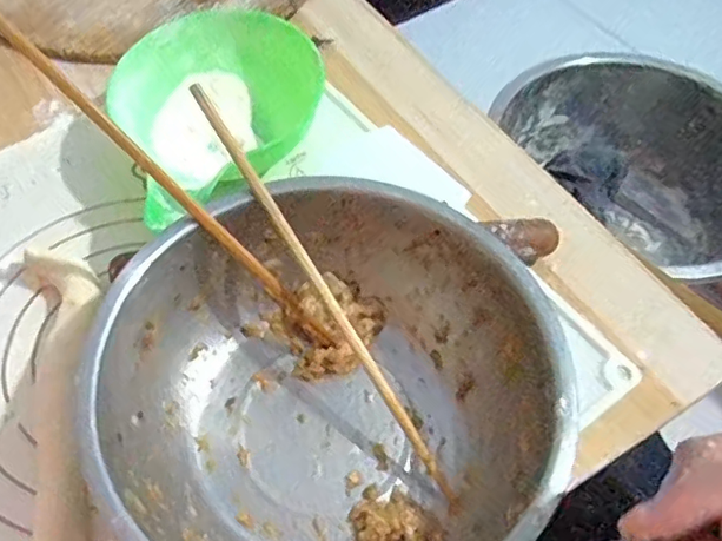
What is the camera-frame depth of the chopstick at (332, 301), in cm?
36.2
